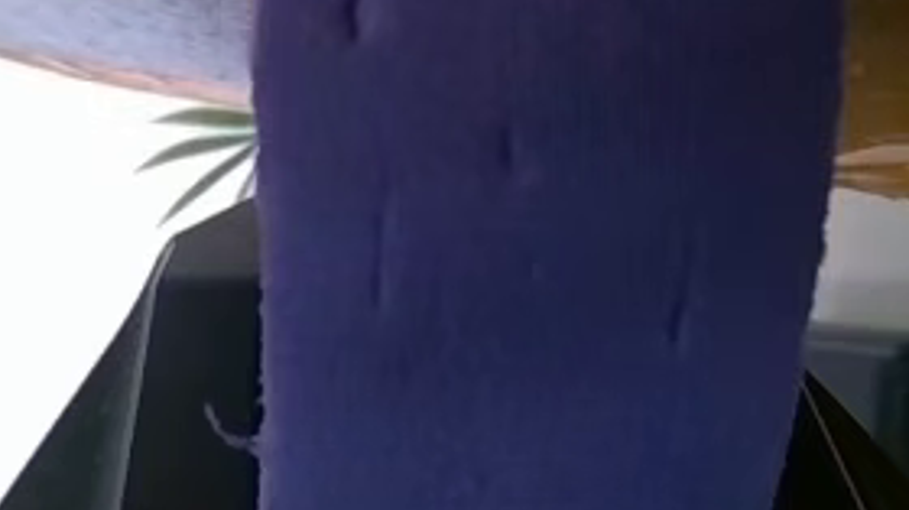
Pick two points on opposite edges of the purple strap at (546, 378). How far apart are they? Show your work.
Actual span ≈ 2.3 cm
Edge pixels: (267, 378), (796, 378)
Span in pixels = 796 - 267 = 529 px
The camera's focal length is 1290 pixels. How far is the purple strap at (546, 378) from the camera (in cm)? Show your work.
Distance from the camera = focal length · actual span / span in pixels = 1290 · 2.3 / 529 = 5.6 cm
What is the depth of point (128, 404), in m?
0.065
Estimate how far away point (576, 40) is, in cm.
5.3
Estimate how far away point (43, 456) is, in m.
0.064
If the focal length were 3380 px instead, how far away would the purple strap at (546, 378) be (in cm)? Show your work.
Distance from the camera = focal length · actual span / span in pixels = 3380 · 2.3 / 529 = 14.7 cm
